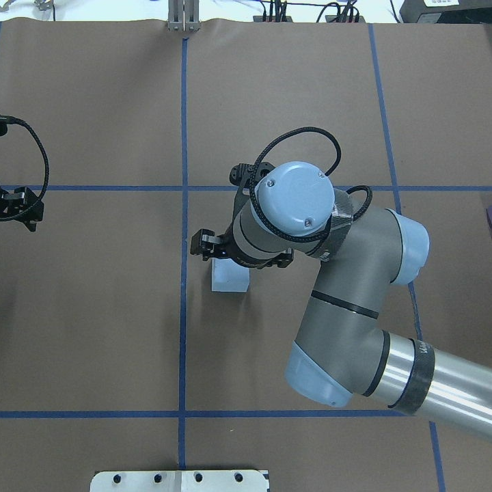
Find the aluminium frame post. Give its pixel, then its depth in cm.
(183, 16), 99.1 cm
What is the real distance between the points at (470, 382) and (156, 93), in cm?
75.6
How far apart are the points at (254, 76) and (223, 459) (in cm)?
73.0
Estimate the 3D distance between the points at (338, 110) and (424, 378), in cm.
63.7
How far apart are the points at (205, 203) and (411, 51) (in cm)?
57.4
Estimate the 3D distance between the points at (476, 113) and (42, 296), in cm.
92.1
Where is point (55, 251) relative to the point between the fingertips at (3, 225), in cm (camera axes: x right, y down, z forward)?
4.7, 4.2, 11.0
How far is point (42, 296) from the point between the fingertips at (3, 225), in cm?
14.8
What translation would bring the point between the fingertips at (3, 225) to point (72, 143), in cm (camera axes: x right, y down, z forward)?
5.7, -16.8, 19.0
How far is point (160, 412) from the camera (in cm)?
75.9
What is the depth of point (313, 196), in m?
0.478
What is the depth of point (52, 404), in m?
0.761
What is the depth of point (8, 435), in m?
0.740
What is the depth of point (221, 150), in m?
0.930
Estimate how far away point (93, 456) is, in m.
0.735
